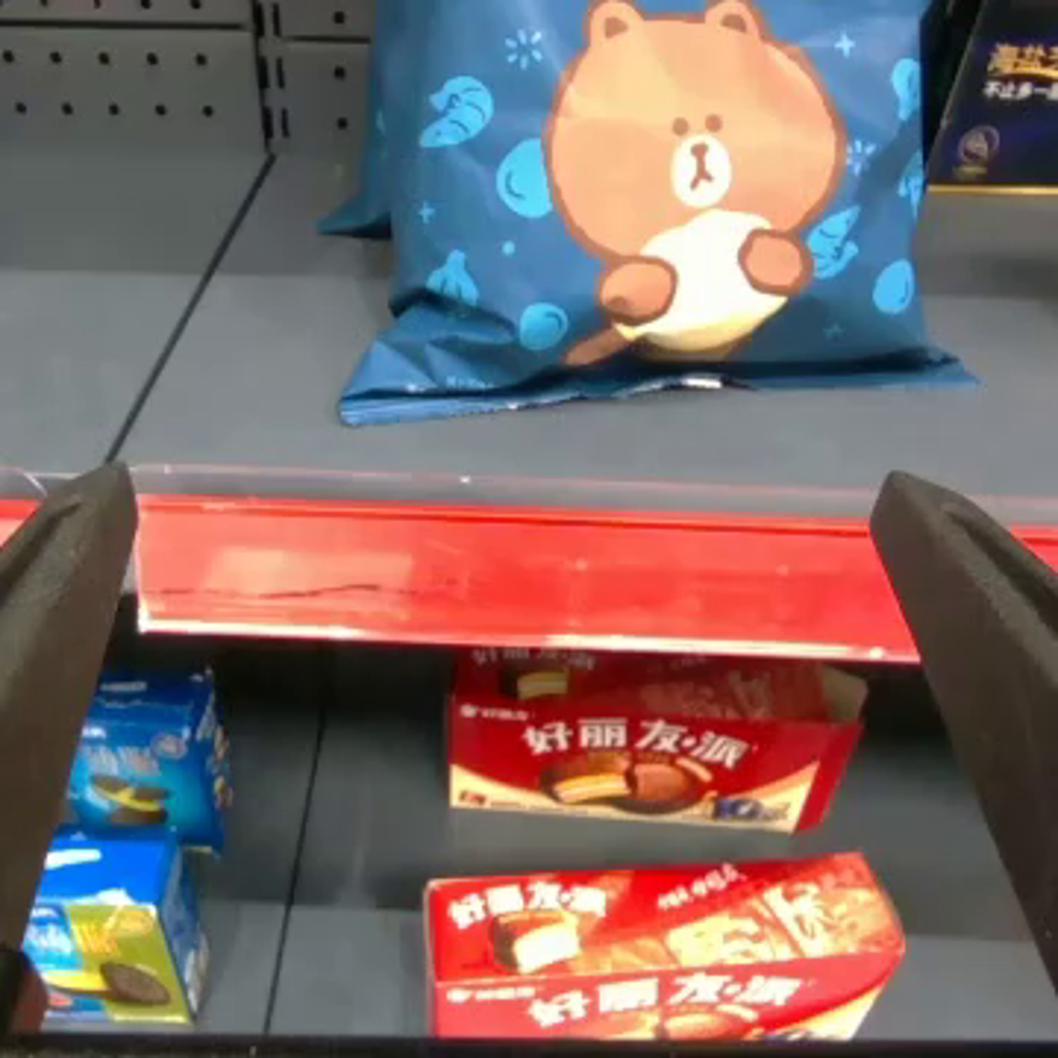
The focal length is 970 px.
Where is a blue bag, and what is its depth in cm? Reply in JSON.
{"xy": [645, 160], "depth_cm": 28.6}
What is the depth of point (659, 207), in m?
0.291
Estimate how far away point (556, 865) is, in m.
0.658
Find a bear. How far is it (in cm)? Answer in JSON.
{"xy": [692, 127], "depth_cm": 28.8}
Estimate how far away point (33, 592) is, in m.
0.097
